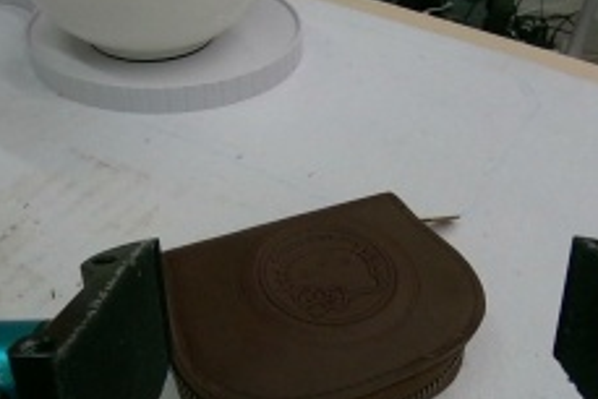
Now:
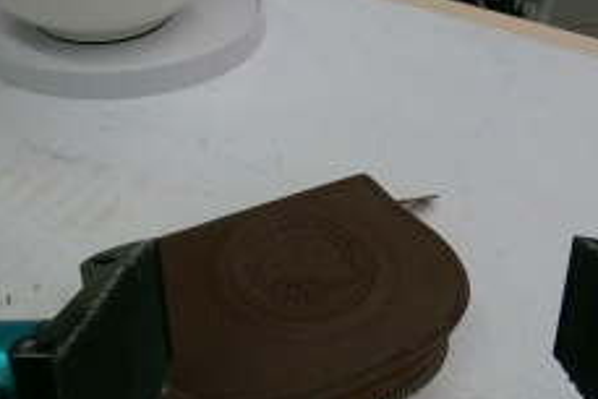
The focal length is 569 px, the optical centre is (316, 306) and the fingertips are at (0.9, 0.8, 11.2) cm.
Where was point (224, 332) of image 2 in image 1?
[253, 332]
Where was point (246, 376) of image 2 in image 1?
[272, 373]
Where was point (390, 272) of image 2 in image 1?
[411, 284]
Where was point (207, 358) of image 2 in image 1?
[236, 355]
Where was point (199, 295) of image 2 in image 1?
[231, 298]
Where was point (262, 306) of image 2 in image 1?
[290, 310]
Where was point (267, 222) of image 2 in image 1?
[296, 234]
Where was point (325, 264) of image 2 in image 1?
[349, 274]
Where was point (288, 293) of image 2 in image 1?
[314, 299]
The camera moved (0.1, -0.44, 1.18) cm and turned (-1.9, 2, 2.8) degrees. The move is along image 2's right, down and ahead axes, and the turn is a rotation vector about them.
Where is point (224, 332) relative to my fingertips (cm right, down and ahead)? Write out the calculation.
In image 1: (253, 332)
Lens distortion: small
Without the rotation = (253, 332) rotated by (1.9, -2, -2.8) degrees = (234, 317)
Parallax in y = 317 - 332 = -15 px
Pixels from centre = 317 - 306 = 11 px
Depth = (focal length * move down - pixels from centre * move ahead) / parallax = (569 * (-0.44) - 11 * 1.18) / (-15) = (-250.36 - 12.98) / (-15) = -263.34 / (-15) = 17.6 cm
Right of the camera = (x - centre x) * depth / focal length = (224 - 316) * 17.6 / 569 = -2.8 cm
Down from the camera = (y - centre y) * depth / focal length = (332 - 306) * 17.6 / 569 = 0.8 cm
From the fingertips = (right, down, depth) - fingertips = (-2.8, 0.8, 17.6) - (0.9, 0.8, 11.2) = (-3.7, 0.0, 6.4) cm
Between the fingers? no
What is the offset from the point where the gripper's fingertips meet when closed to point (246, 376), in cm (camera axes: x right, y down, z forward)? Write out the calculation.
In image 1: (272, 373)
Lens distortion: small
Without the rotation = (272, 373) rotated by (1.9, -2, -2.8) degrees = (255, 357)
Parallax in y = 357 - 376 = -19 px
Pixels from centre = 357 - 306 = 51 px
Depth = (focal length * move down - pixels from centre * move ahead) / parallax = (569 * (-0.44) - 51 * 1.18) / (-19) = (-250.36 - 60.18) / (-19) = -310.54 / (-19) = 16.3 cm
Right of the camera = (x - centre x) * depth / focal length = (246 - 316) * 16.3 / 569 = -2.0 cm
Down from the camera = (y - centre y) * depth / focal length = (376 - 306) * 16.3 / 569 = 2.0 cm
From the fingertips = (right, down, depth) - fingertips = (-2.0, 2.0, 16.3) - (0.9, 0.8, 11.2) = (-2.9, 1.2, 5.1) cm
Between the fingers? no
